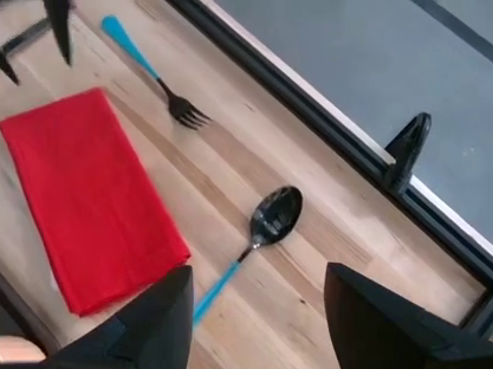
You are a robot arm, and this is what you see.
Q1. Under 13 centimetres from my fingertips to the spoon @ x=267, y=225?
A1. No.

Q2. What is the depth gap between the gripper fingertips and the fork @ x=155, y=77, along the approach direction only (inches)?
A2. Approx. 14.6 inches.

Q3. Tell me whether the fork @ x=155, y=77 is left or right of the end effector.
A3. Left.

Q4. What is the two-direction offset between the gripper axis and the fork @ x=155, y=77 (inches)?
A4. 3.4 inches to the left and 1.9 inches up.

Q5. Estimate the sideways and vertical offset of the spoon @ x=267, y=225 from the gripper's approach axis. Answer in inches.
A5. 1.3 inches to the right and 3.4 inches down.

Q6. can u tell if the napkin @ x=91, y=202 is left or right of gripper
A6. Left.

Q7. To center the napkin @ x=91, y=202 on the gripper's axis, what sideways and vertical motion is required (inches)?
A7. 5.5 inches to the left and 2.7 inches down.

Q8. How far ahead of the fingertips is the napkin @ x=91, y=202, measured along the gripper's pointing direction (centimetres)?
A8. Approx. 26.8 centimetres.

